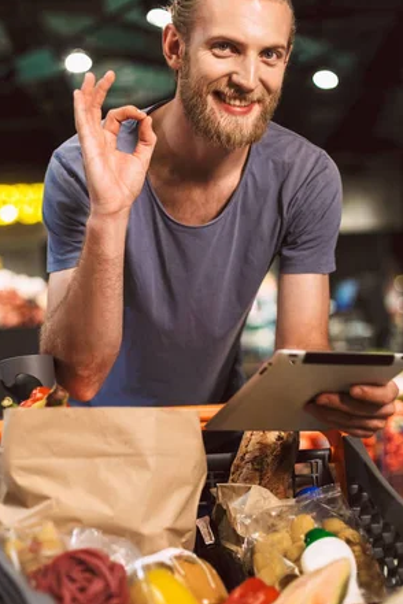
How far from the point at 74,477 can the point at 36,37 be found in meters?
8.42

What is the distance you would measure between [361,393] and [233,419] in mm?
153

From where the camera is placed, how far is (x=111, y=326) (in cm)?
166

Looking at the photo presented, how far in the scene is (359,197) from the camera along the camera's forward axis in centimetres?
1472

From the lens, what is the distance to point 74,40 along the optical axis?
354 inches

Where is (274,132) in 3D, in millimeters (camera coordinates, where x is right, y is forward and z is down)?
(149, 1991, -346)

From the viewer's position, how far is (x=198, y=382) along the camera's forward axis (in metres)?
1.99

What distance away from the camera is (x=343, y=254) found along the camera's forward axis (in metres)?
15.5

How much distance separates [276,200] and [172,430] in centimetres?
95

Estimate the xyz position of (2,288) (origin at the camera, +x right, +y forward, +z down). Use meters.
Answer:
(-1.63, 7.98, -0.11)

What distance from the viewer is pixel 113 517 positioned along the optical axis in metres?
1.04

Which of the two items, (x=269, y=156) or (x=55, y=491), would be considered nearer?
(x=55, y=491)

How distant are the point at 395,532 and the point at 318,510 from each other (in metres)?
0.12

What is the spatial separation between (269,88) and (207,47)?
0.16 m

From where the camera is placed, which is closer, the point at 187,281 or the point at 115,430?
the point at 115,430

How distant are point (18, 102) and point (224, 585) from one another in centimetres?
1139

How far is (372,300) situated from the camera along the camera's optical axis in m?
15.3

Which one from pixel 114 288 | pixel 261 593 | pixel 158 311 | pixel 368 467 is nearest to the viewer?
pixel 261 593

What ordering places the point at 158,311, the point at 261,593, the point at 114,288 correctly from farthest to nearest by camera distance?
the point at 158,311 > the point at 114,288 > the point at 261,593

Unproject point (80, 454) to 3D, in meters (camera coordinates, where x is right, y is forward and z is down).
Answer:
(-0.13, 1.02, 0.16)

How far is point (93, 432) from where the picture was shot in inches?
40.3

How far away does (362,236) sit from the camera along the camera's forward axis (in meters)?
15.3
